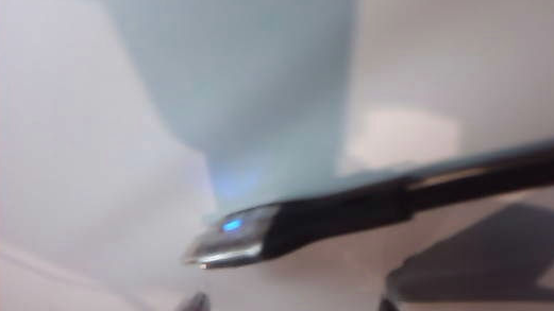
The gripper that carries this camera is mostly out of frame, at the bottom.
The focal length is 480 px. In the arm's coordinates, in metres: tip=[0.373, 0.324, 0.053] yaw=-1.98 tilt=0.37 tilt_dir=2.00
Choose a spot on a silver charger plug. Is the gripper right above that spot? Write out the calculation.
Silver charger plug: pixel (232, 239)
Spot straight below the gripper: (307, 252)
Error right in the picture ≈ -0.013 m
Error up in the picture ≈ 0.007 m
Picture right, in the arm's axes = (cos(yaw), sin(yaw)) = (cos(-1.98), sin(-1.98)) = (-0.398, -0.917)
Picture up, in the arm's axes = (-sin(yaw), cos(yaw)) = (0.917, -0.398)
Move = error right × picture right + error up × picture up = -0.013 × (-0.398, -0.917) + 0.007 × (0.917, -0.398) = (0.012, 0.009) m
New position = tip + move = (0.373, 0.324) + (0.012, 0.009) = (0.385, 0.333) m
Distance to move = √(0.012² + 0.009²) = 0.015 m
Lined up (within 0.02 m)? 0.015 < 0.02, so yes
